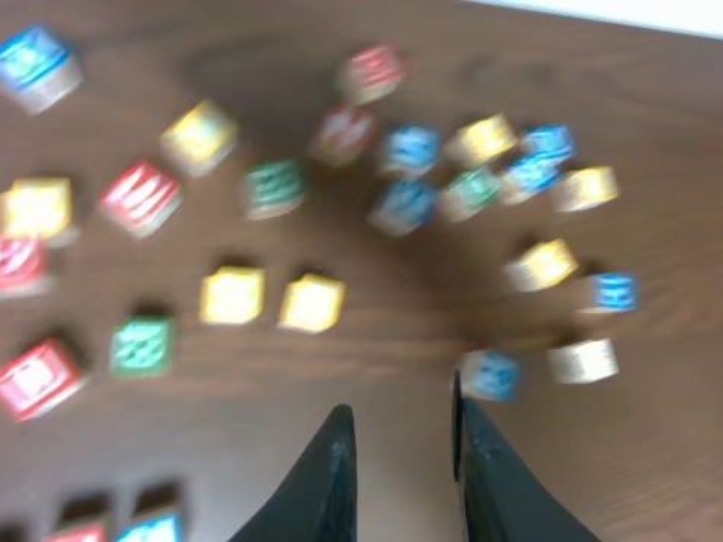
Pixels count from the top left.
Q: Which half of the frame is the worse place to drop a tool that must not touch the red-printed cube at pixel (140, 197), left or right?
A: left
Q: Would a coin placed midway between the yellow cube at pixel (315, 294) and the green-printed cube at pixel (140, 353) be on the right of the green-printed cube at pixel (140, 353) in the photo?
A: yes
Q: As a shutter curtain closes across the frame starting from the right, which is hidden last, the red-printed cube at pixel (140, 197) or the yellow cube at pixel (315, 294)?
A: the red-printed cube
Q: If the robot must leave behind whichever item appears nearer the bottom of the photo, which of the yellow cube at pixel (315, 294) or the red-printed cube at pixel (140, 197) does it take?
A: the red-printed cube
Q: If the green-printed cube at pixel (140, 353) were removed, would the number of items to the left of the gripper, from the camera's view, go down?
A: yes
